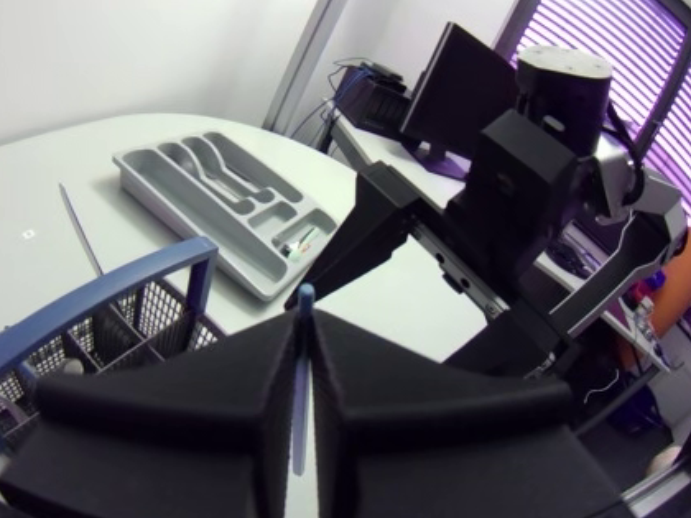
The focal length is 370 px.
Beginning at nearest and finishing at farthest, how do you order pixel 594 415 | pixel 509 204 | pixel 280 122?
pixel 509 204 → pixel 280 122 → pixel 594 415

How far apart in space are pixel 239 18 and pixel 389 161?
699 mm

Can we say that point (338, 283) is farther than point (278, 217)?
No

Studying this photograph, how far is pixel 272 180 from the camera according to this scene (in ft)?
2.416

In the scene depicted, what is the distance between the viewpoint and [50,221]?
0.422 m

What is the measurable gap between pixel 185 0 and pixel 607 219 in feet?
3.040

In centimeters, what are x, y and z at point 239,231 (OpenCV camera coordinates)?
(-16.8, -4.3, 57.4)

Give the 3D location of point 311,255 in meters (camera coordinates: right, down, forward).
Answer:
(-0.056, -0.005, 0.622)

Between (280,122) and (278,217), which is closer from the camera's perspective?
(278,217)

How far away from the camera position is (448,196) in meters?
1.307

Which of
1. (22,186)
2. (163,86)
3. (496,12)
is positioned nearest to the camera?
(22,186)

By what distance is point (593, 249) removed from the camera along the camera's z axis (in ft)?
6.271

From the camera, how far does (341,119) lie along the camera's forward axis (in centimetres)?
141.9

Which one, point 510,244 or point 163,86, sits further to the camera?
point 163,86

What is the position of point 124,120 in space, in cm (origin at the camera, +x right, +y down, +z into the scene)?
(-50.8, -31.5, 70.9)

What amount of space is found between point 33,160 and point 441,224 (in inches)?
27.02

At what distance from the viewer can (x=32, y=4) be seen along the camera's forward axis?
13.68 inches

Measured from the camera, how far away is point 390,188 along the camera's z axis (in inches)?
7.78

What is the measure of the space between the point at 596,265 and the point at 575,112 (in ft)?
6.495

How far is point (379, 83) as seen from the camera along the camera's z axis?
135.4cm

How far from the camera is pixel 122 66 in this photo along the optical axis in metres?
0.647

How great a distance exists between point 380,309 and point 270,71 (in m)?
1.007

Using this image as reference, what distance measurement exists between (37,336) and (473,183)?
0.235 m
